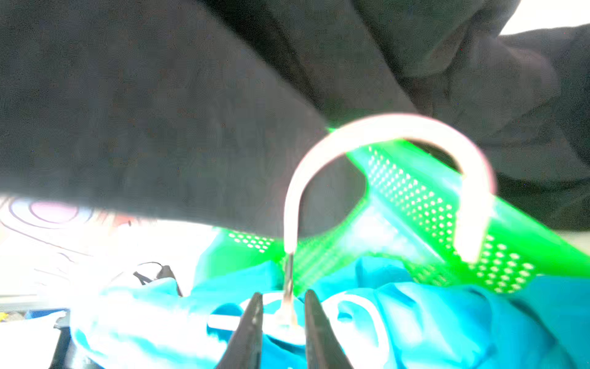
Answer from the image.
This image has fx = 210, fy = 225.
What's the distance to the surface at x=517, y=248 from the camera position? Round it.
13cm.
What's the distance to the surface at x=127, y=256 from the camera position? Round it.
51cm.
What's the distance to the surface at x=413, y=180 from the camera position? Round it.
18cm.
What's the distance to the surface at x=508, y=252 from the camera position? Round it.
13cm.
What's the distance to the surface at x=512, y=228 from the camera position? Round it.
12cm.
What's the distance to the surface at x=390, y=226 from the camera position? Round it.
25cm.
